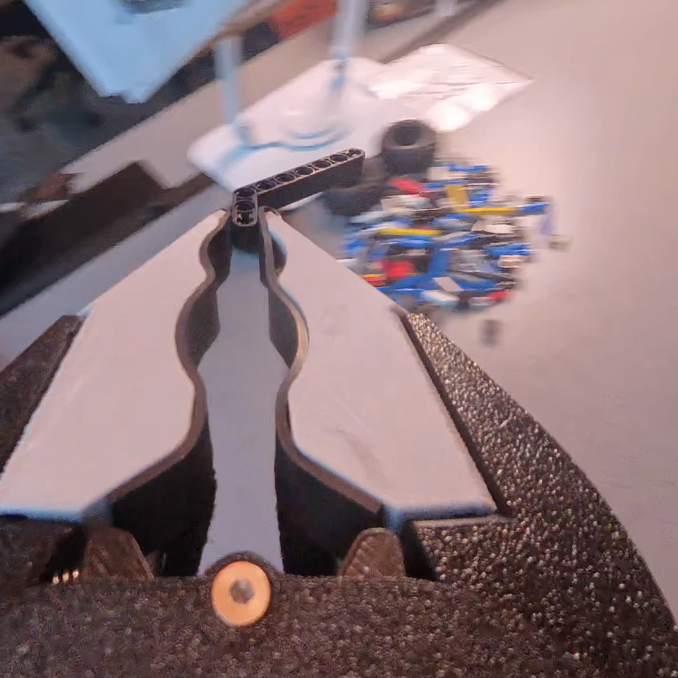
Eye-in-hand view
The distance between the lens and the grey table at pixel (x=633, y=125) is 42.9 centimeters.
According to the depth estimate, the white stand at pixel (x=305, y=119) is 48.2 centimeters from the camera.
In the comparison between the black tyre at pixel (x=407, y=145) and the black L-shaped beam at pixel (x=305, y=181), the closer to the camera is the black L-shaped beam.
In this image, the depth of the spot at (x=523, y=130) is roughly 44.5 centimeters.
